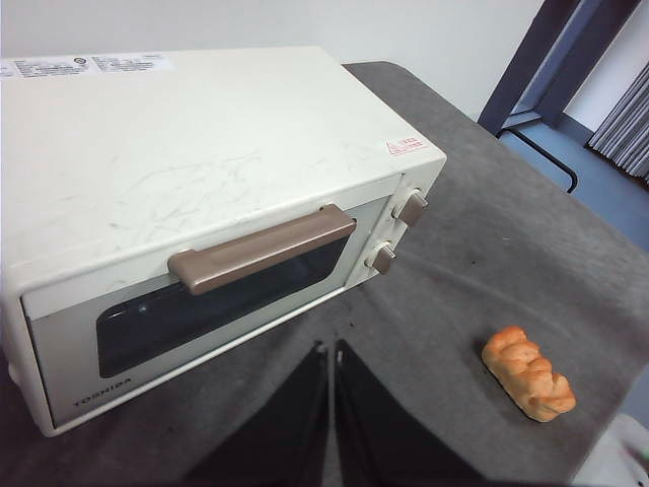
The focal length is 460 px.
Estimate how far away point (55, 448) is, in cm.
35.4
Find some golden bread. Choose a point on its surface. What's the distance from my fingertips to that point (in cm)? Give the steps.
Where the fingertips would meet: at (335, 354), depth ~ 12.3 cm
Golden bread: at (526, 372), depth ~ 50.3 cm
Forward = object depth - fingertip depth = 50.3 - 12.3 = 38.0 cm
Right of the fingertips ~ 21.0 cm
Down from the fingertips ~ 11.0 cm
Total distance = sqrt(forward**2 + right**2 + down**2) = sqrt(38.0**2 + 21.0**2 + 11.0**2) = 44.8 cm
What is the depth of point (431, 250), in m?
0.671
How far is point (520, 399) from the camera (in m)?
0.506
